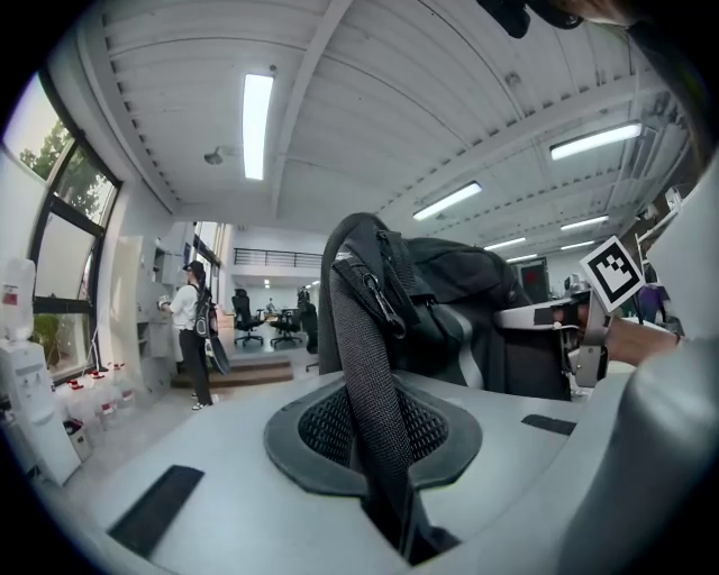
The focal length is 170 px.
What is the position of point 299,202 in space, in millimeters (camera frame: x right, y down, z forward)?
(-1092, -1437, 2654)

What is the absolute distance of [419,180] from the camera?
2.215 metres

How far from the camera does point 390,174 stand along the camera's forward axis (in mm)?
2112

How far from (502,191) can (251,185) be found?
406.9 centimetres

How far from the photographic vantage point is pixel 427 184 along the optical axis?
7.067 ft

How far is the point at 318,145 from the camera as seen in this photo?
1.558 metres

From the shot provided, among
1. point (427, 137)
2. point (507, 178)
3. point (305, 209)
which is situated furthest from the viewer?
point (305, 209)

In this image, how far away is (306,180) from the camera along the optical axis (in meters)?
2.131

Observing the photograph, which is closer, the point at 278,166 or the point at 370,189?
the point at 278,166

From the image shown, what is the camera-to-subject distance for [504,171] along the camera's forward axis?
1.743 meters

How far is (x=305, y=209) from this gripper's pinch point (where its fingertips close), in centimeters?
331.2

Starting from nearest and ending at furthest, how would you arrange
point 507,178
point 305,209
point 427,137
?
point 427,137
point 507,178
point 305,209

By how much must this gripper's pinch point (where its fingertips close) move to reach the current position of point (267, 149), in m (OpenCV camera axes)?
(-1.088, -1.607, 1.368)

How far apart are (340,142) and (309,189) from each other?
990mm

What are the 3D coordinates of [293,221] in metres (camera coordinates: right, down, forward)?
(-1.386, -1.292, 3.154)

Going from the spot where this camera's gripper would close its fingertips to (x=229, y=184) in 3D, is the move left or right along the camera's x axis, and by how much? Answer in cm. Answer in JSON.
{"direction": "left", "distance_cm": 196.0}

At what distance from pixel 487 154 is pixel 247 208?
3677 millimetres

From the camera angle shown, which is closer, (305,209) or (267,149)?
(267,149)

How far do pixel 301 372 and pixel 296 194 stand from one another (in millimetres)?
2857

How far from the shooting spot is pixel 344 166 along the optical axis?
193.5 centimetres

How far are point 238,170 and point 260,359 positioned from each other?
2815 millimetres

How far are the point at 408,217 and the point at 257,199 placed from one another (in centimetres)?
285.6

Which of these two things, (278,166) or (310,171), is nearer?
(278,166)

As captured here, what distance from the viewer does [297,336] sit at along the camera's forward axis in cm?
372.0

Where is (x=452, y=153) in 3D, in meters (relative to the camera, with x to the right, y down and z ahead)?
(1.100, -1.645, 1.643)

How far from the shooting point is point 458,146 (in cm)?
152.4
